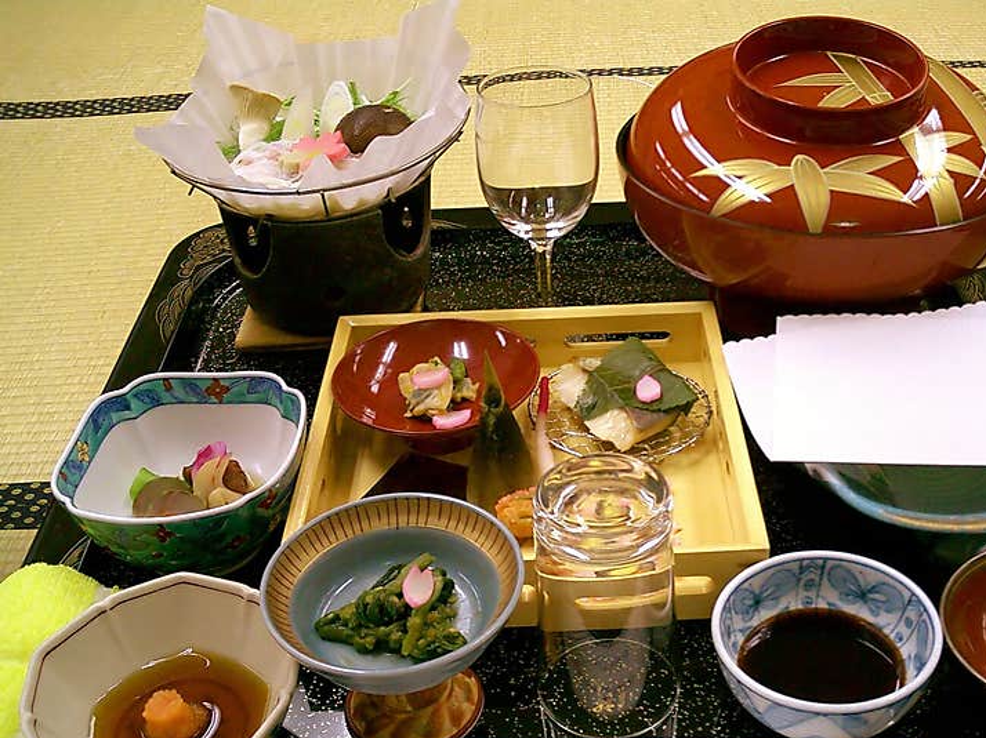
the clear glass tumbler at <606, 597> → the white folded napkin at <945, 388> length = 181 mm.
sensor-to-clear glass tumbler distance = 606 mm.
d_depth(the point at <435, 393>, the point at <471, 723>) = 93 mm.
